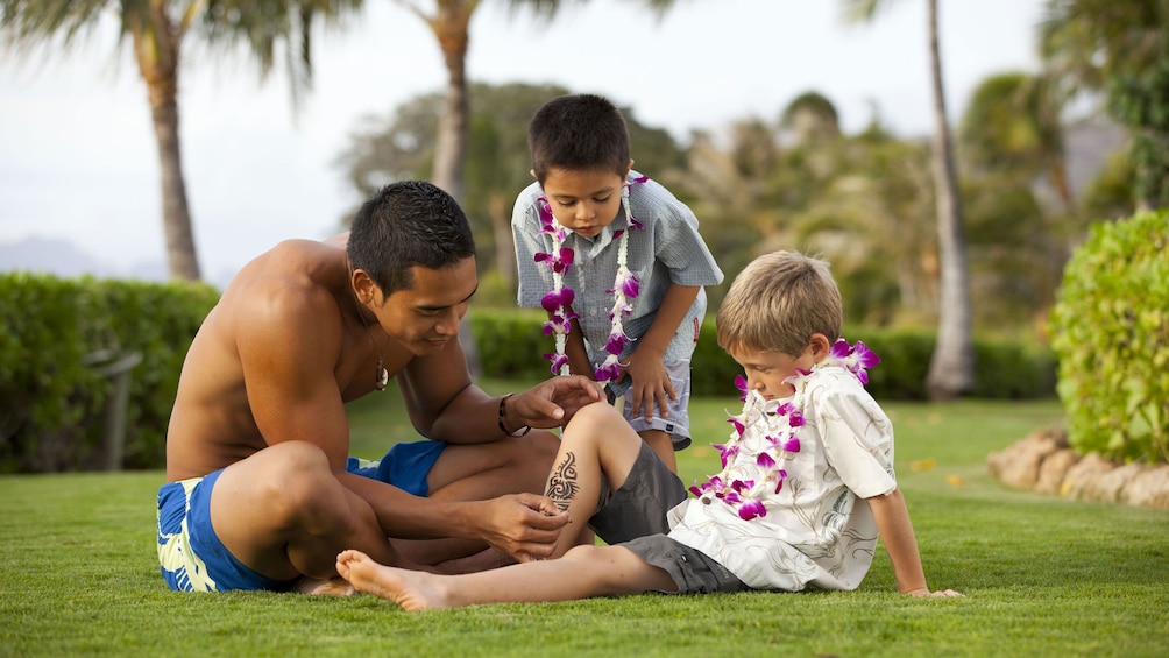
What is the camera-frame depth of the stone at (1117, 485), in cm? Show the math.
Edges: (1091, 497), (1145, 466)
Actual size parallel to the image plane ≈ 33.9 cm
Size in the image = sqrt((1145 - 1091)^2 + (497 - 466)^2) = 62 px
Focal length ≈ 1120 px
Depth = focal length * actual size / size in the image = 1120 * 33.9 / 62 = 612.4 cm
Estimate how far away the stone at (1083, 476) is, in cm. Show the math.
Edges: (1100, 454), (1064, 497)
Actual size parallel to the image plane ≈ 32.3 cm
Size in the image = sqrt((1100 - 1064)^2 + (497 - 454)^2) = 56 px
Depth = focal length * actual size / size in the image = 1120 * 32.3 / 56 = 646.0 cm
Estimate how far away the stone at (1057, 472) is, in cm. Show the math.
Edges: (1068, 448), (1040, 492)
Actual size parallel to the image plane ≈ 32.1 cm
Size in the image = sqrt((1068 - 1040)^2 + (492 - 448)^2) = 52 px
Depth = focal length * actual size / size in the image = 1120 * 32.1 / 52 = 691.4 cm
